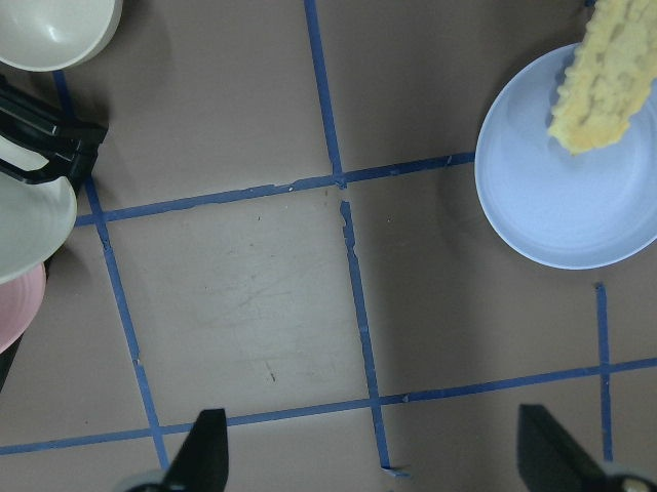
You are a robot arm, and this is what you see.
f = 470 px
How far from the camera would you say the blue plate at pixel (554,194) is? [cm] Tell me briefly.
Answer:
The depth is 44.9cm.
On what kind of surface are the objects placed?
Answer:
The objects are on a flat, greyish-brown surface marked with a grid.
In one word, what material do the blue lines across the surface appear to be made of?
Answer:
Tape
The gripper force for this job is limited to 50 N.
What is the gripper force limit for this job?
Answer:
The limit is 50 N.
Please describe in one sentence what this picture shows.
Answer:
The picture shows a flat surface marked with a grid of blue lines, with a yellow sponge-like item over a pale blue plate at the upper right, and white and pink dishware and a black object at the left.
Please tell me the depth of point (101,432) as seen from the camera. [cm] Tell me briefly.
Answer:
The camera is 51.7cm from point (101,432).
